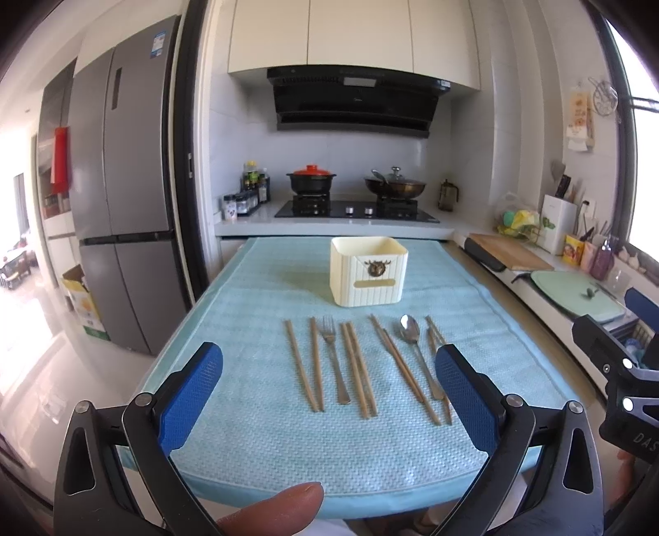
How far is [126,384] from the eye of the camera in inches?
40.48

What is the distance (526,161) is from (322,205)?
105.5cm

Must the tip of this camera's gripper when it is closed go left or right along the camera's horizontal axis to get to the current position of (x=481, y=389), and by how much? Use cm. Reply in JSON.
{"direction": "right", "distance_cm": 5.4}

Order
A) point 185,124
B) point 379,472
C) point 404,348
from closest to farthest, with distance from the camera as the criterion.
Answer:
point 379,472, point 404,348, point 185,124

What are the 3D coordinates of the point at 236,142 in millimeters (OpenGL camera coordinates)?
(-472, 680, -1139)

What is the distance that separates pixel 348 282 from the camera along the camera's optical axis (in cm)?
53.1

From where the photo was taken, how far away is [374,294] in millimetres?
555

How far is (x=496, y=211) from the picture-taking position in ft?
3.25

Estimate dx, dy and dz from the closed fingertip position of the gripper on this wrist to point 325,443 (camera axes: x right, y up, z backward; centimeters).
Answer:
(-0.2, -17.7, -13.7)

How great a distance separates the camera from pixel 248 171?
51.44 inches

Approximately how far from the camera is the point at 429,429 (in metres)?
0.28

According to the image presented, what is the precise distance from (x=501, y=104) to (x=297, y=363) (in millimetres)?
1344

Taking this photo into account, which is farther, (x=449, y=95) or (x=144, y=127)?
(x=449, y=95)

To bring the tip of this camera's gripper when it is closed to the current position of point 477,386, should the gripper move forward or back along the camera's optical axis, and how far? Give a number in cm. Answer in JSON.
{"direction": "back", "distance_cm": 5.8}

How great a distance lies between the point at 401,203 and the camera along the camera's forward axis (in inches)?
46.16

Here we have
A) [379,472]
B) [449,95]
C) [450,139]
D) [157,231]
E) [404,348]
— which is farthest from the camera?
[450,139]

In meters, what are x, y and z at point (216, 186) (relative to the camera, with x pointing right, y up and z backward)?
(-0.473, 0.370, -0.969)

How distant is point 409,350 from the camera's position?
1.417 feet

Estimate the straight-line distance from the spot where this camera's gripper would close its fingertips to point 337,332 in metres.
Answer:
0.36

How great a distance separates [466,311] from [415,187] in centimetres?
75.2

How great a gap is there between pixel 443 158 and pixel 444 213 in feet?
1.28

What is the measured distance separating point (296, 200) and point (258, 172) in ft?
1.19

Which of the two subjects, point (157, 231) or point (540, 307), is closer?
point (540, 307)

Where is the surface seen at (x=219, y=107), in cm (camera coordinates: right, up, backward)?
(-46.6, 71.5, -86.1)

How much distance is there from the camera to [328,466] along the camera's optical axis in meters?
0.23

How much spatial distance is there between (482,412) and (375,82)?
52.52 inches
